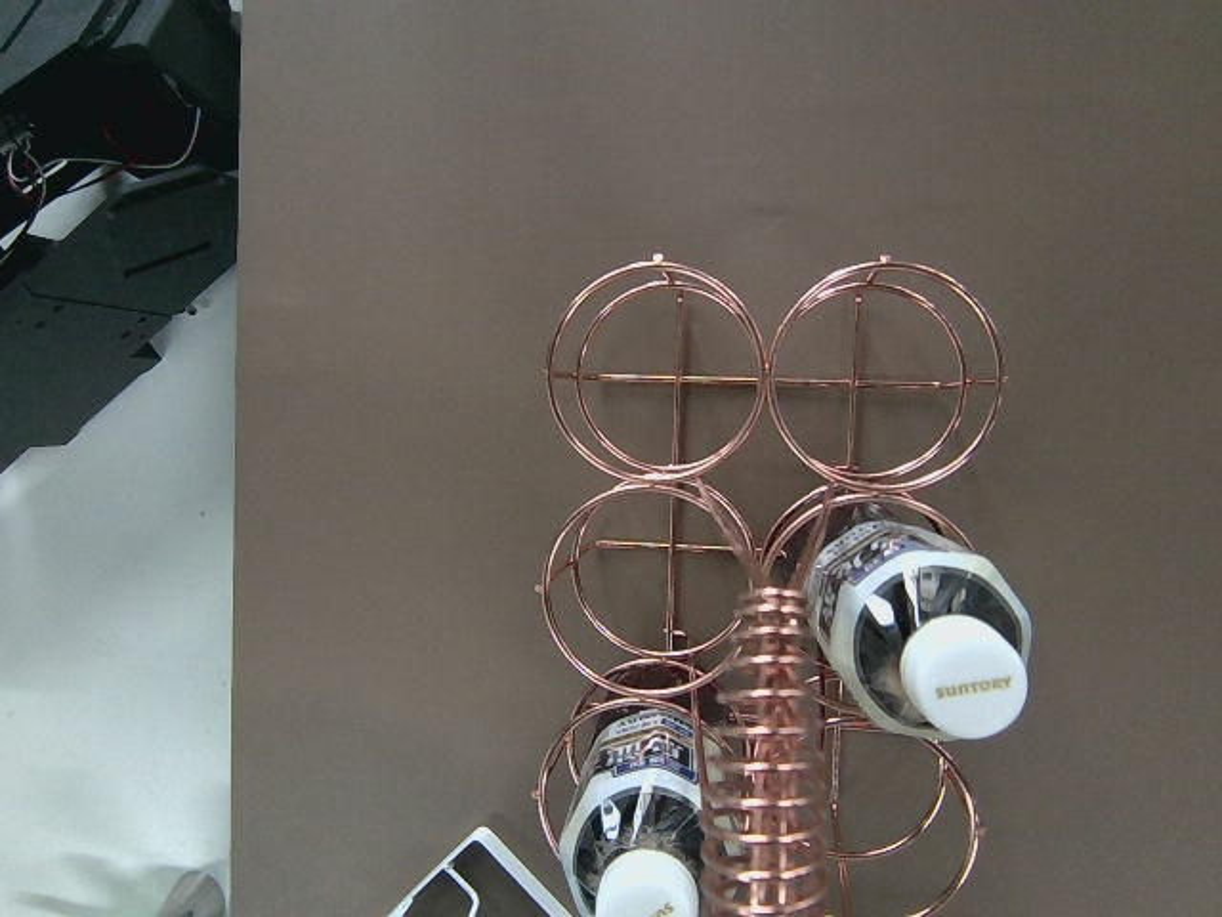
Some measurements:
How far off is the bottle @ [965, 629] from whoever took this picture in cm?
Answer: 26.5
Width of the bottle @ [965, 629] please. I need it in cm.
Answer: 6.6
